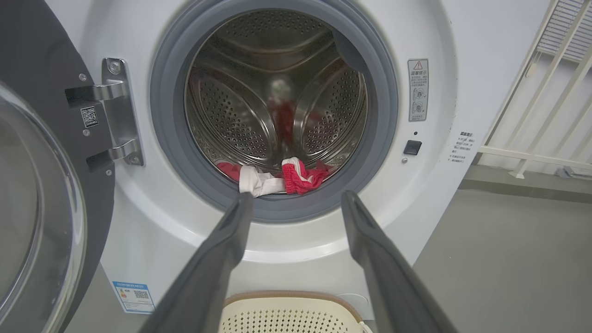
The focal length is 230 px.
what is distance between the point at (466, 244) and the point at (315, 96)
Report lengths in metres. Roughly is fine. Answer in JSON.
=> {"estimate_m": 0.87}
Estimate how far from the lens the point at (315, 96) is. Report lengths in metres. Roughly is fine. Answer in JSON.
=> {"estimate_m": 0.63}
Find the distance between the point at (73, 90) and the camera. Report lengths in metres. Roughly is fine. Answer in JSON.
=> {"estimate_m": 0.22}
Checking: how far is the point at (340, 177) from my camera right now in metres? Roughly is fine. Answer in JSON.
=> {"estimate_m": 0.40}
What's the camera depth reading for the point at (338, 16) in metres? Roughly is fine. Answer in JSON.
=> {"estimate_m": 0.25}
Distance of the point at (466, 244) from camera < 0.63 metres? Answer in JSON.
=> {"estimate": false}
Find out if the point at (433, 164) is farther than 0.2 metres from the camera
Answer in JSON.
=> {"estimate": true}
I'd like to know the distance between the point at (340, 177) and the point at (433, 164). Report lengths in metres. Roughly is fine. Answer in JSON.
=> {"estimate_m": 0.15}
